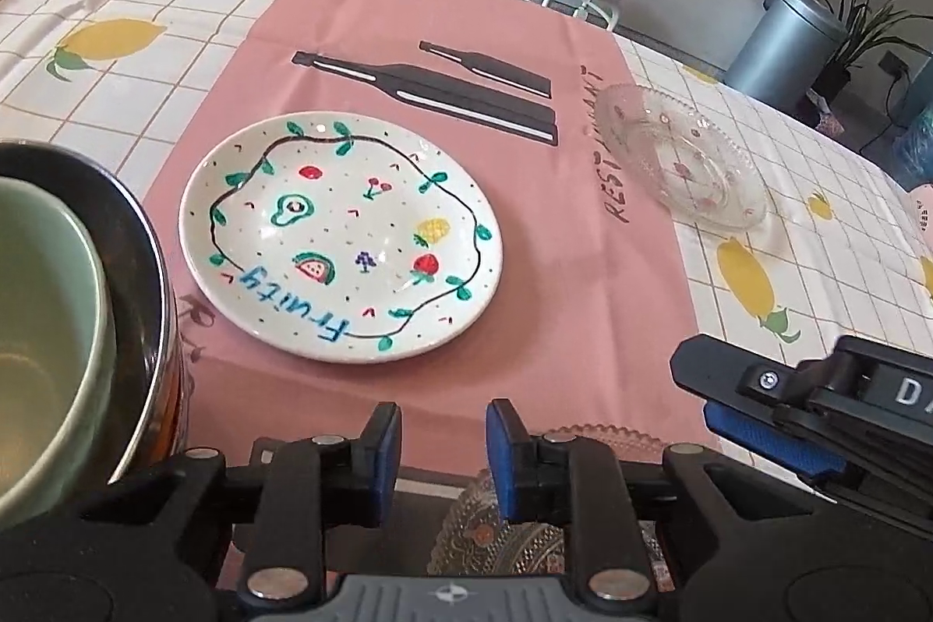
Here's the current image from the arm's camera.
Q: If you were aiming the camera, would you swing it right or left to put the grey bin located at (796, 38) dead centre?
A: right
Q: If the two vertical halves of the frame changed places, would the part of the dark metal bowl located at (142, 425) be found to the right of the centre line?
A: yes
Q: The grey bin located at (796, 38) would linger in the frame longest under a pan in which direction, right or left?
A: right
